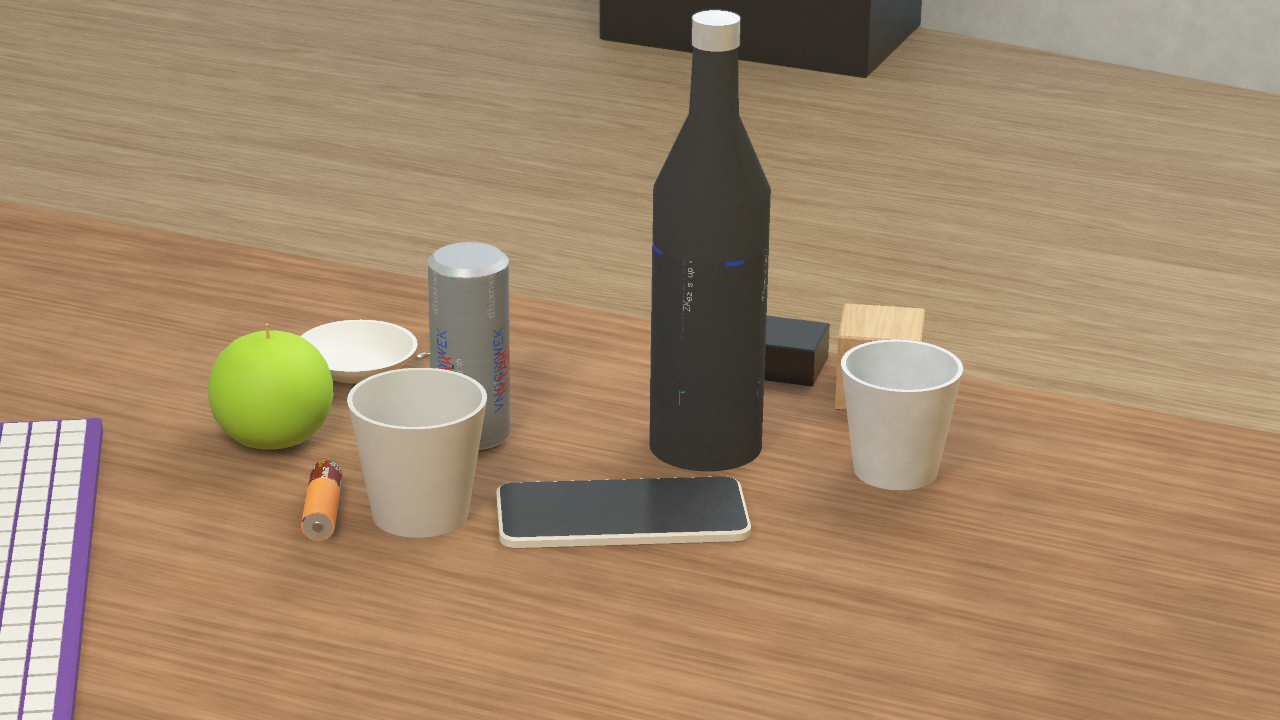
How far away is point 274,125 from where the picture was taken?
4419 millimetres

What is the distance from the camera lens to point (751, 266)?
1739mm

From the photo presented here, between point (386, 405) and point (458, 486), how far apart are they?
79 millimetres

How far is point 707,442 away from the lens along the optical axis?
5.847ft

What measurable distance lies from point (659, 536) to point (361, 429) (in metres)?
0.198

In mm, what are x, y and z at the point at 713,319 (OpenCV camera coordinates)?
(47, -26, 1744)

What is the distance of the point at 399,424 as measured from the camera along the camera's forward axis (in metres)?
1.741

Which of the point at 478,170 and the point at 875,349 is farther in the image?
the point at 478,170

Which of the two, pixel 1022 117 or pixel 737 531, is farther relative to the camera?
pixel 1022 117

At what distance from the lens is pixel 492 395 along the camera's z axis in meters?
1.794

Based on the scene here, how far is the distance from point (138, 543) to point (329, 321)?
347 mm

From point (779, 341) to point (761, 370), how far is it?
0.127 metres

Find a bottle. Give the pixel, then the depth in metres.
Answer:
(710, 271), 1.730 metres

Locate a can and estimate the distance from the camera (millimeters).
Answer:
(473, 326), 1767 millimeters

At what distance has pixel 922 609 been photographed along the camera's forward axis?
1633 millimetres

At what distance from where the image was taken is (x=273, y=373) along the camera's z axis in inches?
69.64

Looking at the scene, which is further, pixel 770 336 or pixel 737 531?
pixel 770 336

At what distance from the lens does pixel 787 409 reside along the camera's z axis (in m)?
1.876

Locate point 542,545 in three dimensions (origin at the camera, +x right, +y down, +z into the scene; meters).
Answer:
(-0.061, 0.116, 1.693)
